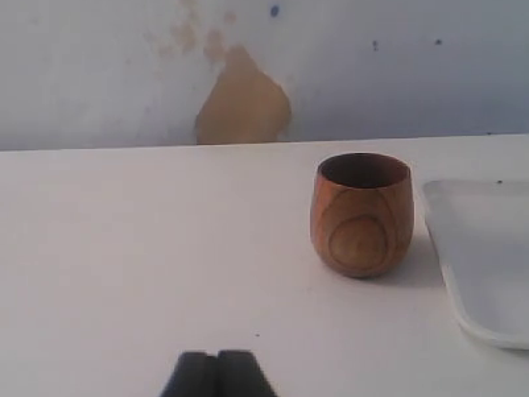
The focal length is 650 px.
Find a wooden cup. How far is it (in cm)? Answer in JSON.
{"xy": [363, 211], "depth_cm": 45.2}
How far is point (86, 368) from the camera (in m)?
0.40
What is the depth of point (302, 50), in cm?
71.8
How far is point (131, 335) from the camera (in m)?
0.43
